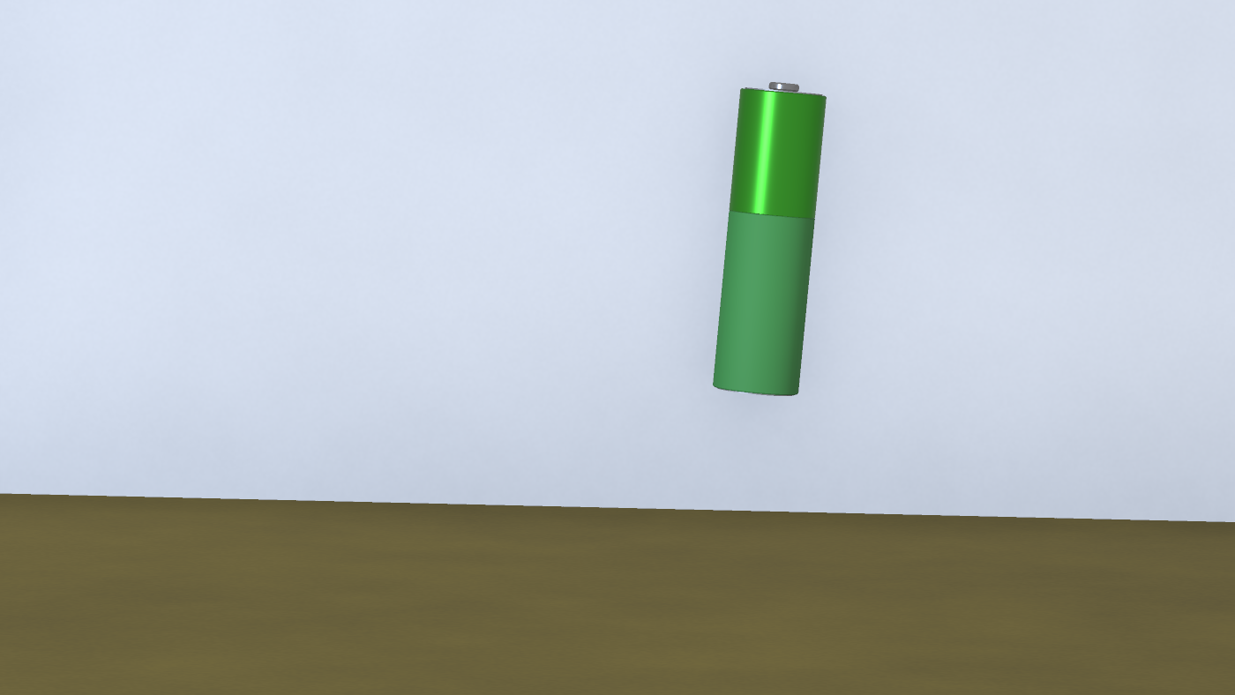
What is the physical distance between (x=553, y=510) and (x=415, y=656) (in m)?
0.162

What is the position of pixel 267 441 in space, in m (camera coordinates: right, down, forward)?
(-0.059, 0.016, 0.608)

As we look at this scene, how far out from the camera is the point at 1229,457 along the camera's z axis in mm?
608

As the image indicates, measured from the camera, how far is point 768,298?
59.2cm

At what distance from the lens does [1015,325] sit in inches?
23.88

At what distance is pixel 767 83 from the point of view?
60.4 centimetres

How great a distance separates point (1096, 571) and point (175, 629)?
0.151m

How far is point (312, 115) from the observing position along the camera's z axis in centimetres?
60.4

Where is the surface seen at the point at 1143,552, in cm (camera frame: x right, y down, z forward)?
(8.2, 3.2, 56.4)

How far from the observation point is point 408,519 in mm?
585

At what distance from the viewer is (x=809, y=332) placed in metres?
0.607

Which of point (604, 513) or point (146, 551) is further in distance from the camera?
point (604, 513)

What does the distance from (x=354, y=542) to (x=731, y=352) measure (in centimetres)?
7.8

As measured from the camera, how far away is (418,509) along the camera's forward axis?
0.599 m

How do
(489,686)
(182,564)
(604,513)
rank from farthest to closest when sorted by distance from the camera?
1. (604,513)
2. (182,564)
3. (489,686)

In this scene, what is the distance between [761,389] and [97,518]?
0.110 metres

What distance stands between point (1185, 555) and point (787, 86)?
0.334ft

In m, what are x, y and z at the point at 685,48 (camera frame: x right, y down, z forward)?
(0.011, -0.050, 0.603)

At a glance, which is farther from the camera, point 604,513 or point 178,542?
point 604,513

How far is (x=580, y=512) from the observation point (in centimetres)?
60.0

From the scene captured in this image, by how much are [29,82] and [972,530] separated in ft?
0.569

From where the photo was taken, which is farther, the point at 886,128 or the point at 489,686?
the point at 886,128

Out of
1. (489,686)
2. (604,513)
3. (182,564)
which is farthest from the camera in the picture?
(604,513)
